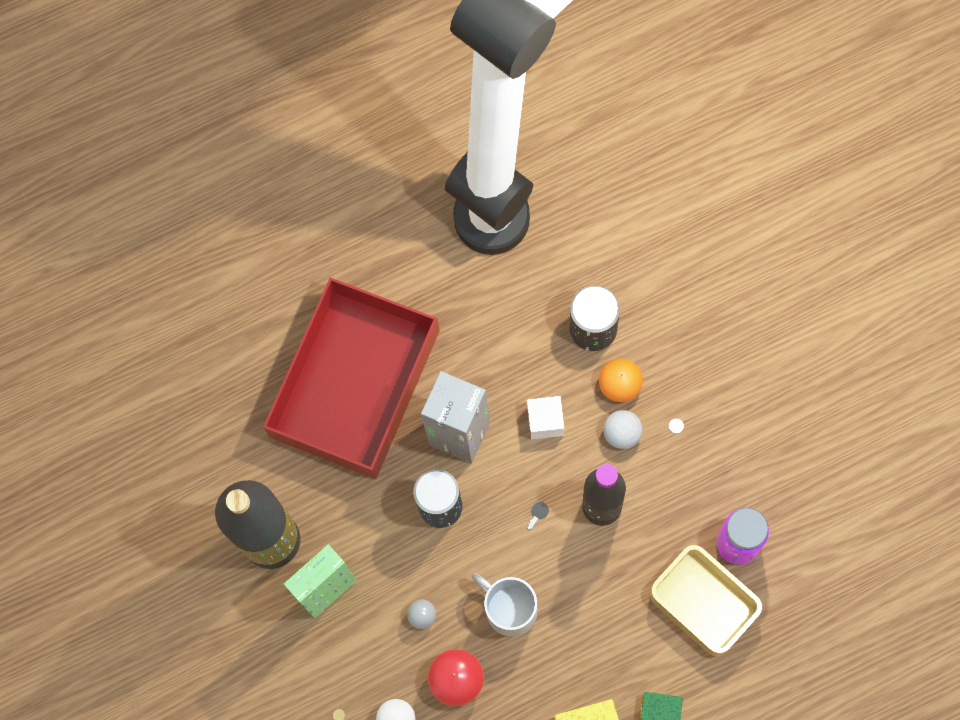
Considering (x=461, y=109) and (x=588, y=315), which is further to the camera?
(x=461, y=109)

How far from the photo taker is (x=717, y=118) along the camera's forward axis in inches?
112.74

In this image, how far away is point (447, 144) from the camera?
2869 millimetres

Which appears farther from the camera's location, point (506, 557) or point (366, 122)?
point (366, 122)

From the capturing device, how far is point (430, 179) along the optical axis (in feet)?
9.363

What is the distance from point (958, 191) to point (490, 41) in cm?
95.4

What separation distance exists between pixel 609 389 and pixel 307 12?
815 mm

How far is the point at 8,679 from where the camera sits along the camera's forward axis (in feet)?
8.748

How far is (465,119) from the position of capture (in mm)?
2879

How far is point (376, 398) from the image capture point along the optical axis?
275.8 centimetres

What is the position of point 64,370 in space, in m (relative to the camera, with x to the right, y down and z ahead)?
(-0.647, 0.016, 2.792)

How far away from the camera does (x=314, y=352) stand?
9.125 feet

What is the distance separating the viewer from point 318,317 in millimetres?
2752

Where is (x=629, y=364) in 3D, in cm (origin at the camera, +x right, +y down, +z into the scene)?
(22.5, 0.7, 270.3)

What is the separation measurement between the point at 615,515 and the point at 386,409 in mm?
391

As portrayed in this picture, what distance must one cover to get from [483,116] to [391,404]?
53.7cm
